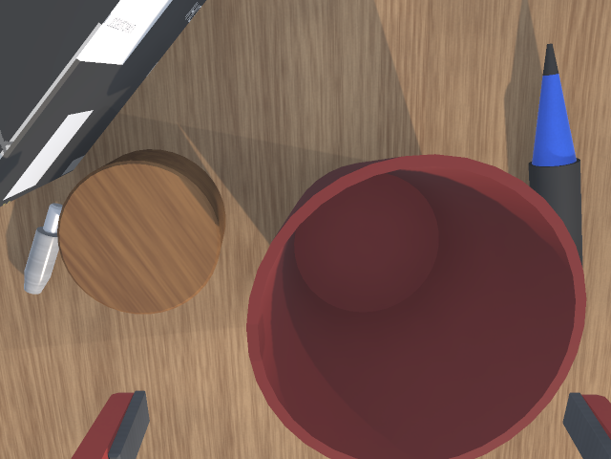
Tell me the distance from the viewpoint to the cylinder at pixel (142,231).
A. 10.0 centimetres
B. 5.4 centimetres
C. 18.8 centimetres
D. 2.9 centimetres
C. 18.8 centimetres
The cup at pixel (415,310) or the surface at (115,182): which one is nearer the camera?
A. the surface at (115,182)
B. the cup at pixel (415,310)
A. the surface at (115,182)
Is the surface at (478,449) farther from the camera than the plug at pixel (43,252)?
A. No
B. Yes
A. No
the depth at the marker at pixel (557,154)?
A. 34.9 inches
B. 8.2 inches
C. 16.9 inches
B. 8.2 inches
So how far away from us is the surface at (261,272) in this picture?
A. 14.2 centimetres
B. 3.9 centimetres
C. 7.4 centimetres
A. 14.2 centimetres
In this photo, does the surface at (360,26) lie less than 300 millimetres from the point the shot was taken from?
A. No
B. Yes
B. Yes
